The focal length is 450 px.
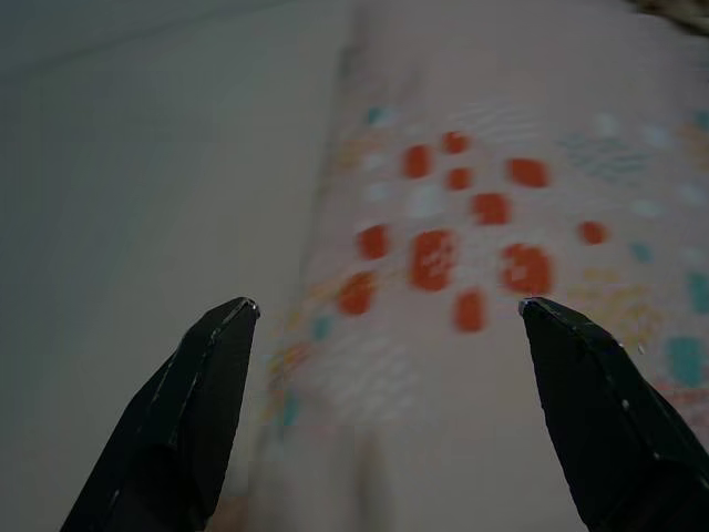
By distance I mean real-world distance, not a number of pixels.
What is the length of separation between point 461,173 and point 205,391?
0.953ft

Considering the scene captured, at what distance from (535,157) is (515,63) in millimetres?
136

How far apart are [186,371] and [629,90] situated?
0.46m

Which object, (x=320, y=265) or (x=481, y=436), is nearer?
(x=481, y=436)

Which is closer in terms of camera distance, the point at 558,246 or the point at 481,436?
the point at 481,436

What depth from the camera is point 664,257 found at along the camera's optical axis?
0.999 ft

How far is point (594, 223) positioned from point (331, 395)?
0.694ft

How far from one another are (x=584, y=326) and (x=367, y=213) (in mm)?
267

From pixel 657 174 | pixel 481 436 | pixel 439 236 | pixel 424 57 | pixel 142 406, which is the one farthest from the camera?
pixel 424 57

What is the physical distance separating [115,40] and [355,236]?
81.7 cm

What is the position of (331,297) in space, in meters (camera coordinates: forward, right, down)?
(0.325, -0.020, 0.025)

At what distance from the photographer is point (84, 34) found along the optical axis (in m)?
0.85

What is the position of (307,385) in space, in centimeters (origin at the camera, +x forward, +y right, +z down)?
(29.3, -3.4, 8.0)

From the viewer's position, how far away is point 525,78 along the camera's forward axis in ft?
1.32

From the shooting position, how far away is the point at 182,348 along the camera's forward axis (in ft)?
0.27

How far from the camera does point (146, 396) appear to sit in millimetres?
72

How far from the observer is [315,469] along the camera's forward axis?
0.867 feet

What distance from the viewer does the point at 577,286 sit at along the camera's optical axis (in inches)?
11.17

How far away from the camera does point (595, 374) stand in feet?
0.26

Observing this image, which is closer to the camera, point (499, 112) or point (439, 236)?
point (439, 236)

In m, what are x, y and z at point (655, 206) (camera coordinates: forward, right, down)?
(0.325, 0.215, -0.041)

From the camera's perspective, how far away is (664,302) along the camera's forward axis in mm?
289

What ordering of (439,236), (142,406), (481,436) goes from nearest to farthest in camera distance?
1. (142,406)
2. (481,436)
3. (439,236)
